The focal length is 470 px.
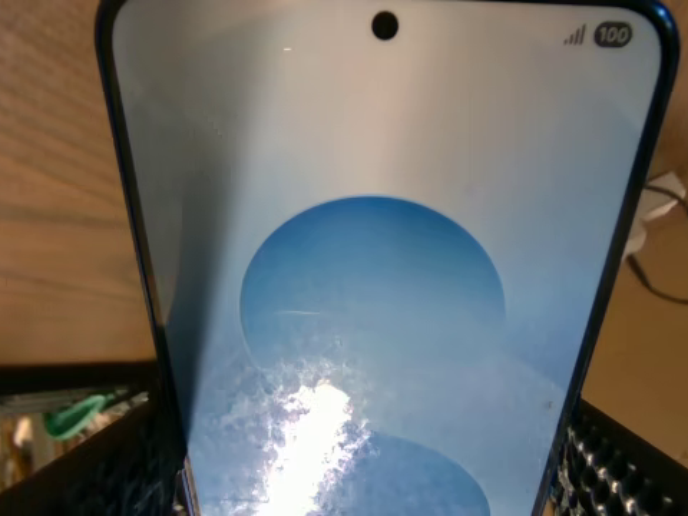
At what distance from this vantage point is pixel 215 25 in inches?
2.43

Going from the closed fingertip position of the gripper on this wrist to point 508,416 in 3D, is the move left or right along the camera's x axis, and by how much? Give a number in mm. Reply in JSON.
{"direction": "right", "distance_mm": 25}

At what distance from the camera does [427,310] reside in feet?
0.244

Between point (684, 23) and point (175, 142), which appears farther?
point (684, 23)

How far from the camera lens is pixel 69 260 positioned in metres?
0.231

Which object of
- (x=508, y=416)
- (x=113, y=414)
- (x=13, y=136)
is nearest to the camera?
(x=508, y=416)

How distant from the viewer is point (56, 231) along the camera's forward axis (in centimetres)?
20.6

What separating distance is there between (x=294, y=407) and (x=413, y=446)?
23 mm

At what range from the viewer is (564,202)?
66 mm

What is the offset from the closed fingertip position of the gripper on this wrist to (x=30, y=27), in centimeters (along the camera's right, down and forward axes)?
(-8.3, -9.2, 2.6)

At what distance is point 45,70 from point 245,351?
109 mm

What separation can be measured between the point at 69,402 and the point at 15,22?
1.228ft

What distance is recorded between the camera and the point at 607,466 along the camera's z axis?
0.232 ft

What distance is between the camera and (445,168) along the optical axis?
6.6 centimetres

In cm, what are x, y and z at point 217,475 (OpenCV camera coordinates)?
(-2.5, 4.3, 9.3)

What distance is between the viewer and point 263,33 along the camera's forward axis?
0.202ft

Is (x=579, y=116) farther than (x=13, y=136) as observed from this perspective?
No

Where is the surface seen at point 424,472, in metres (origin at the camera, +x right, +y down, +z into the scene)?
(0.016, 0.041, 0.088)

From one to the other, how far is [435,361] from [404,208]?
0.090ft

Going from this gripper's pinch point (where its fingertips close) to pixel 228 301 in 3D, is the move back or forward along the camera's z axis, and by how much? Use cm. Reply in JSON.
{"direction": "back", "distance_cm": 1.8}

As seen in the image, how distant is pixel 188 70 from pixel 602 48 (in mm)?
55

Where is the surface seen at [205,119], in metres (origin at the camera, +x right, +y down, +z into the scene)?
(-0.019, -0.019, 0.066)

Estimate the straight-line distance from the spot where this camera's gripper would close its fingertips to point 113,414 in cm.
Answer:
41.9

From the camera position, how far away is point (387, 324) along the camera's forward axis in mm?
76

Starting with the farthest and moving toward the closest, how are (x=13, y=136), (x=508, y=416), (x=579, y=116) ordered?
(x=13, y=136)
(x=508, y=416)
(x=579, y=116)
